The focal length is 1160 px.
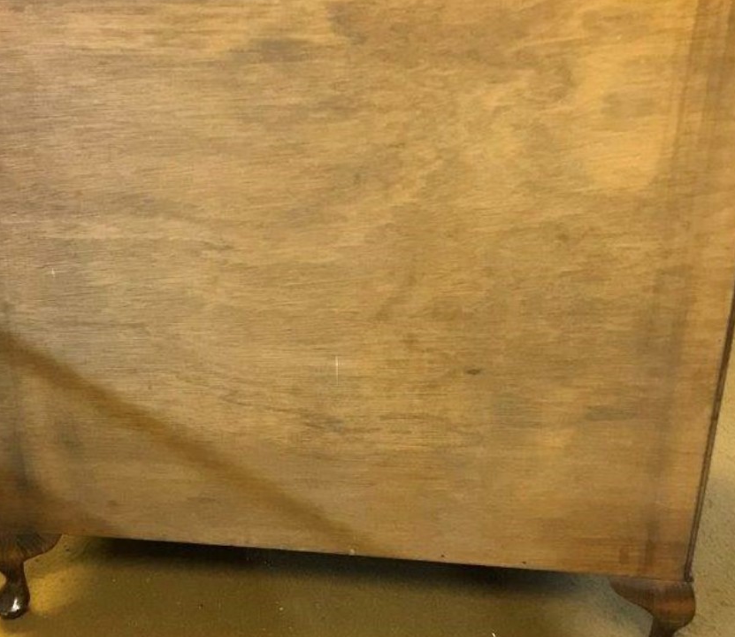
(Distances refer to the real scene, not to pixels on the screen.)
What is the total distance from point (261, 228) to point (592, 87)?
1.00ft

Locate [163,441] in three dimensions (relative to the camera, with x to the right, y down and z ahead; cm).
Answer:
(-20, 12, 115)

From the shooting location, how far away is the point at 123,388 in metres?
1.11

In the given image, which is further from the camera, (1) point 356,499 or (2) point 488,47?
(1) point 356,499

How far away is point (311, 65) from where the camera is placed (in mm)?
926

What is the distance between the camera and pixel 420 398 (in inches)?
43.4

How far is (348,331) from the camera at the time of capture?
1066mm

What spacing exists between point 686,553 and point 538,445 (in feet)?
0.64

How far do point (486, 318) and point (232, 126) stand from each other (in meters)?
0.29

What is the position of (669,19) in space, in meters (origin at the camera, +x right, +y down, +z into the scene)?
(0.24, -0.23, 0.89)

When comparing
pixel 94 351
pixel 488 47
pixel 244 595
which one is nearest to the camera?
pixel 488 47

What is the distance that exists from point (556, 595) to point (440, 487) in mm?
268

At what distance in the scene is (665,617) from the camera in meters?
1.21

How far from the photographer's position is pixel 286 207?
1000mm

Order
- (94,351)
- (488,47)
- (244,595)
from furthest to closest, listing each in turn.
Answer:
(244,595) → (94,351) → (488,47)

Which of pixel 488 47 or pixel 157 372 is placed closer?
pixel 488 47

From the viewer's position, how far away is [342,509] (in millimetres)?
1183

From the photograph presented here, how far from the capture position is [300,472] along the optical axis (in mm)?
1161

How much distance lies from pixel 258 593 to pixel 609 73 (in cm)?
71

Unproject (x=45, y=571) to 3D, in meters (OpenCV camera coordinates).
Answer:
(-0.37, 0.29, 1.34)

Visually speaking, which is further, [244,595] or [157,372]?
[244,595]

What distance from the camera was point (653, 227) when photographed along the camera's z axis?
99cm

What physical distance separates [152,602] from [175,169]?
21.5 inches
